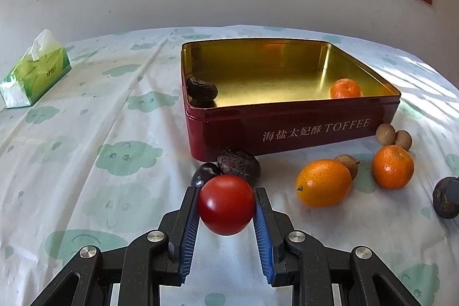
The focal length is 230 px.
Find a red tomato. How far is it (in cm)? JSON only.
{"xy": [226, 198], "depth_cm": 10.3}
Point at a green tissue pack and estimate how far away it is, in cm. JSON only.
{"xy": [43, 65], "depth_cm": 28.6}
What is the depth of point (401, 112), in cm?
25.3
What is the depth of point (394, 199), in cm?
15.0
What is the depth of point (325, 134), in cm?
19.5
